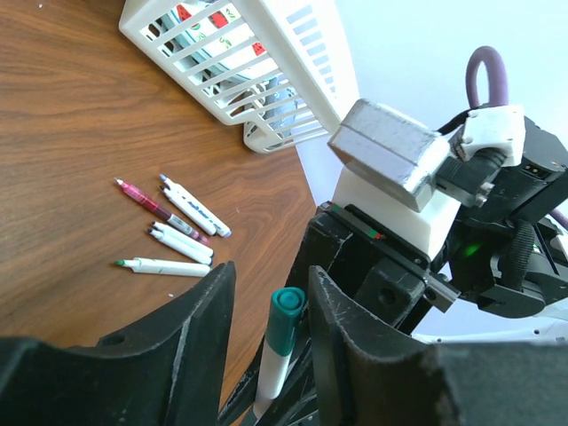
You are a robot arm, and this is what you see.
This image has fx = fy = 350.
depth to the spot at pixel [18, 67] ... 25.5 cm
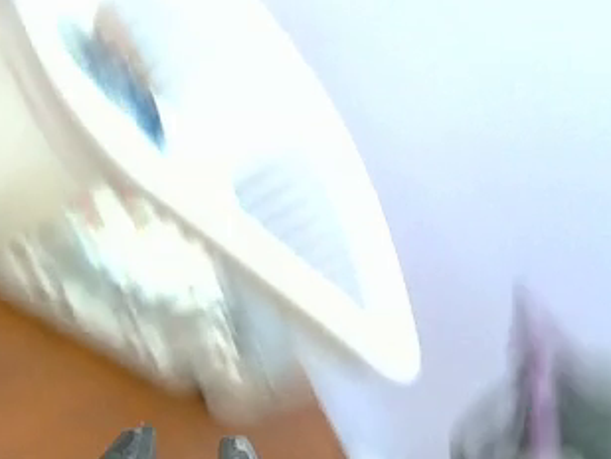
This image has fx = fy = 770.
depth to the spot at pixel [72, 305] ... 49.6 cm
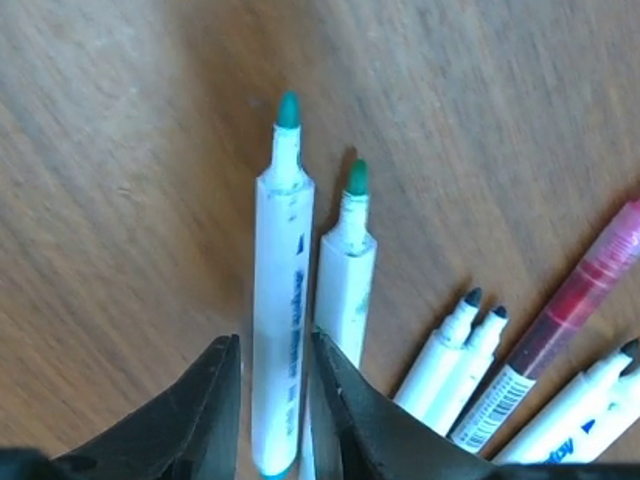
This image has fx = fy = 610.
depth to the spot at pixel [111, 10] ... 11.9 cm
